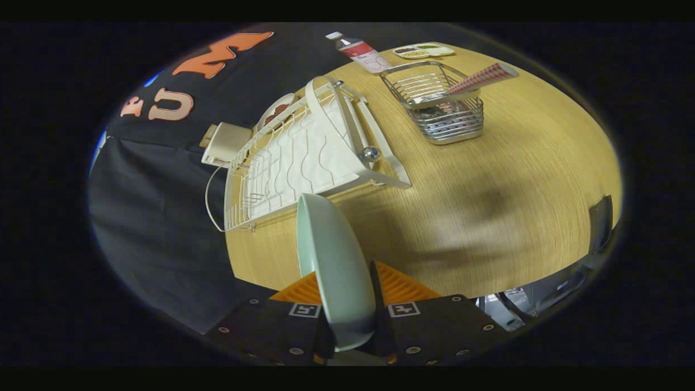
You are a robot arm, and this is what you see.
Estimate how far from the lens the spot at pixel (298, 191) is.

From the viewpoint of this photo, the spot at pixel (298, 191) is 0.344 metres away.

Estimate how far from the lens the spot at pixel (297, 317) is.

From the viewpoint of this photo, the spot at pixel (297, 317) is 0.064 metres away.

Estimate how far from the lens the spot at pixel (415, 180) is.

From the viewpoint of this photo, the spot at pixel (415, 180) is 0.227 metres away.

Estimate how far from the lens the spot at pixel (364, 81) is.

From the viewpoint of this photo, the spot at pixel (364, 81) is 0.315 metres away.

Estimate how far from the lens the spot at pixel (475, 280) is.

From the viewpoint of this photo, the spot at pixel (475, 280) is 0.158 metres away.

